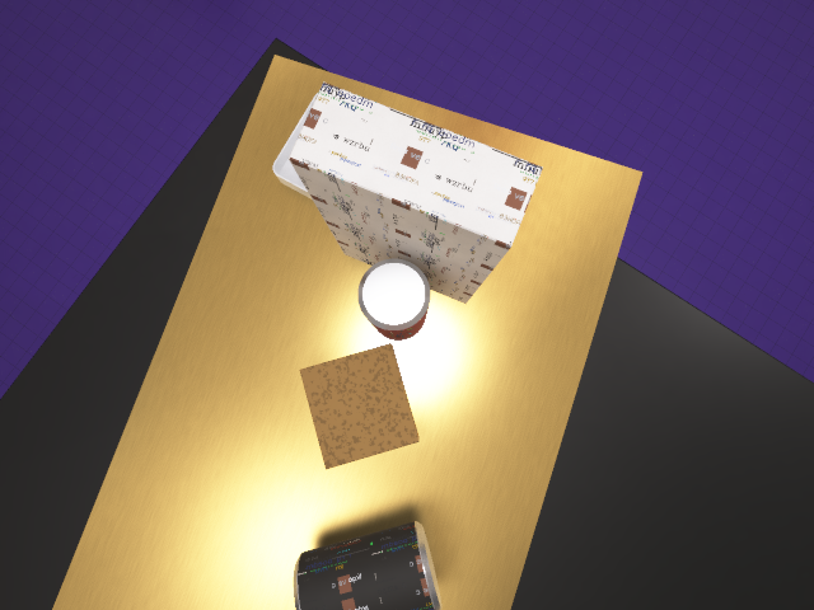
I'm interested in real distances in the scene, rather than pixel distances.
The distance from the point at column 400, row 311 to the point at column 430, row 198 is 11.7 cm.
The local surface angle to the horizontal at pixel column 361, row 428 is 0 deg.
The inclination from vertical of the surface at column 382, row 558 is 48 deg.
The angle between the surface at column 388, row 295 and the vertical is 90 deg.
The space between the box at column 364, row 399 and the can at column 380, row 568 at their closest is 6.3 cm.
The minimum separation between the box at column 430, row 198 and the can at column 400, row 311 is 0.7 cm.
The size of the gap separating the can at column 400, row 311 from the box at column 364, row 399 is 0.5 cm.
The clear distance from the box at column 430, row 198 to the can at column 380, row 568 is 20.0 cm.
